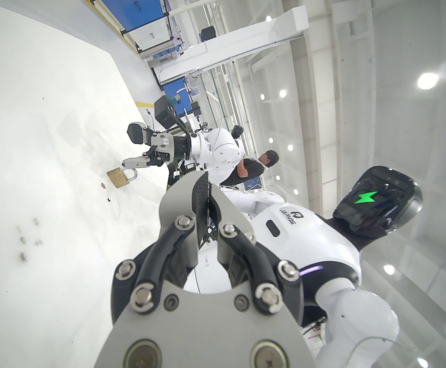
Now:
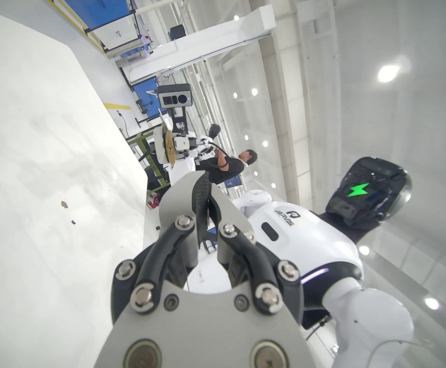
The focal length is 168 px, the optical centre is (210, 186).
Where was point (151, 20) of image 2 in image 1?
[183, 21]
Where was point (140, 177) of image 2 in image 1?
[160, 173]
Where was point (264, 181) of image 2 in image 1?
[286, 186]
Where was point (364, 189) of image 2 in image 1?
[372, 197]
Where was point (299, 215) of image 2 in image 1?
[302, 216]
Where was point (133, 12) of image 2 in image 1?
[166, 15]
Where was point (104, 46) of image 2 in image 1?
[138, 47]
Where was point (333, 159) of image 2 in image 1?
[363, 167]
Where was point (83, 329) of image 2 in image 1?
[106, 279]
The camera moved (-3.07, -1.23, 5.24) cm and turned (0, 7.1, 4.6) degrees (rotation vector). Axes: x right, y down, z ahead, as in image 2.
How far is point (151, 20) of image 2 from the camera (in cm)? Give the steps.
Match in image 1: (183, 21)
Lens distortion: too large to triangulate
Estimated depth ≈ 413.3 cm
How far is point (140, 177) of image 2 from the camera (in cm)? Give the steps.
Match in image 1: (160, 173)
Lens distortion: small
Corrected for the turn = (160, 173) rotated by (0, -7.1, -4.6) degrees = (135, 177)
Parallax in x = 135 − 140 = -5 px, too small to triangulate
Estimated depth ≈ 73.2 cm
